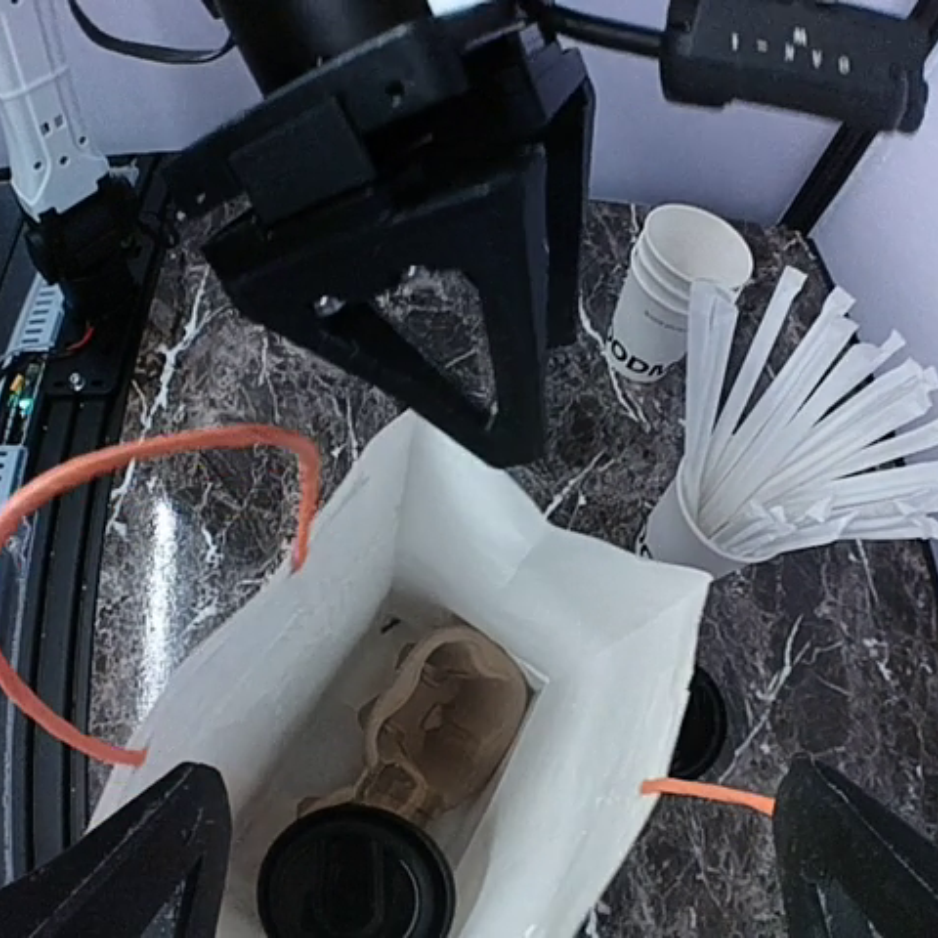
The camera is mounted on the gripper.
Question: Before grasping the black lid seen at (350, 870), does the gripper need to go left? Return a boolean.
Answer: true

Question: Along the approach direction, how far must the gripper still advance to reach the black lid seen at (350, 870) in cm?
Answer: 8.9 cm

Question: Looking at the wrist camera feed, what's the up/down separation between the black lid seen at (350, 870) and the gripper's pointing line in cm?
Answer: down 17.7 cm

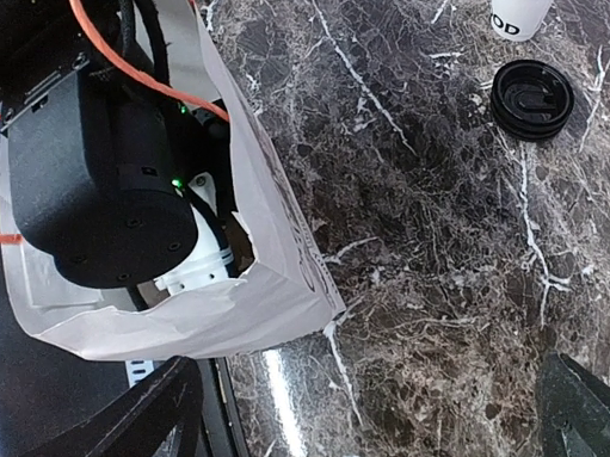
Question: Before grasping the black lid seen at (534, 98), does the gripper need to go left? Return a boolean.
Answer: false

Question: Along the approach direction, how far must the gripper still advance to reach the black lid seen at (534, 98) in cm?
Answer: 34.6 cm

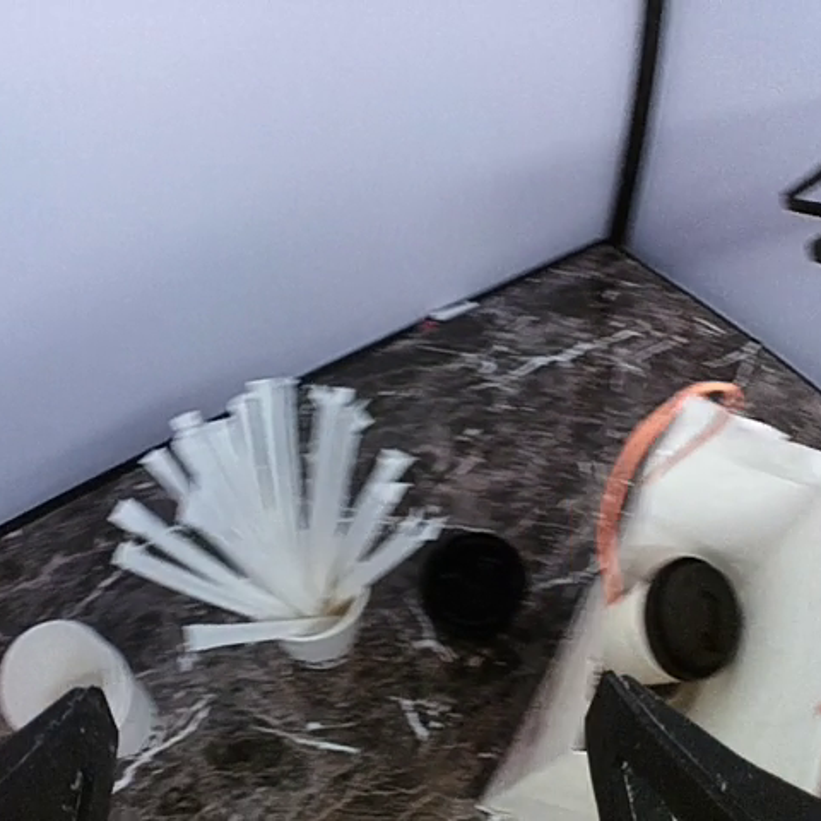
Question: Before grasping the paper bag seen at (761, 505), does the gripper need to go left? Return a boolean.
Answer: false

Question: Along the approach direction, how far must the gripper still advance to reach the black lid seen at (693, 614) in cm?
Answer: 17.7 cm

